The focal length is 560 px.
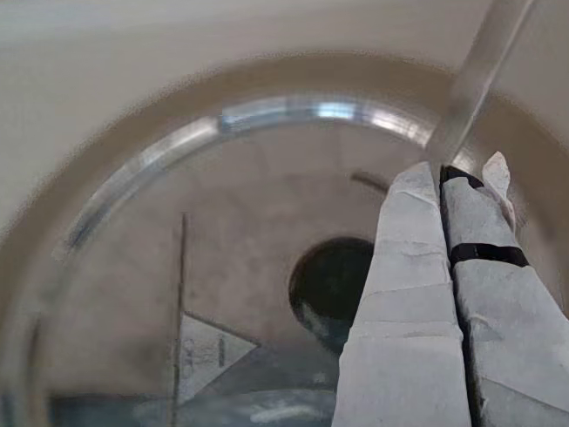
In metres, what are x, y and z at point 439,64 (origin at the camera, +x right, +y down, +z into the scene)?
(0.084, -0.080, 0.293)

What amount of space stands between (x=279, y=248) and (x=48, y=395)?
117 millimetres

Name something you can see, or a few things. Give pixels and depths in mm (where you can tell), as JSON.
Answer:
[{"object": "strip", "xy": [494, 41]}, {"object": "lid", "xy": [225, 275], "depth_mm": 270}, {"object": "knob", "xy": [325, 284]}]

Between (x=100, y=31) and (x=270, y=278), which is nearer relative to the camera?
(x=270, y=278)

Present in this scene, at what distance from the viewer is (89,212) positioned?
11.79 inches

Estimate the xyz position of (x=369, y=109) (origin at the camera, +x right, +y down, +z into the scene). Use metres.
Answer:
(0.045, -0.054, 0.288)

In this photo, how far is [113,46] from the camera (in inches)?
14.09

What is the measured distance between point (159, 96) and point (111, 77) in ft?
0.129

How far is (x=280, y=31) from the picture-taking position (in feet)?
1.091

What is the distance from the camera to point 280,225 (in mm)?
274

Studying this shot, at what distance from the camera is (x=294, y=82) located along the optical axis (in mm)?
307

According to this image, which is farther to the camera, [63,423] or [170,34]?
[170,34]

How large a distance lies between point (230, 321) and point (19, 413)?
9.4 cm

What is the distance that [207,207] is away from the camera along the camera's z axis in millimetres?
289

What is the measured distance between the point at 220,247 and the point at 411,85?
12.7 centimetres

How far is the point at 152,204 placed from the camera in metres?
0.299

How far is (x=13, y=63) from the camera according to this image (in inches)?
14.68
